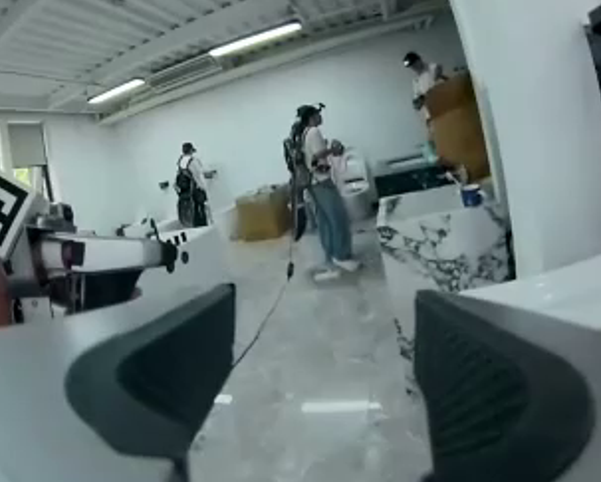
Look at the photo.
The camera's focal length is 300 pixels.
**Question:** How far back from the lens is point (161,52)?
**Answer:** 3.08 metres.

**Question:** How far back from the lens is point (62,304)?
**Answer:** 0.26 metres.

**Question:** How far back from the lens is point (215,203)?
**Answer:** 4.96 metres.

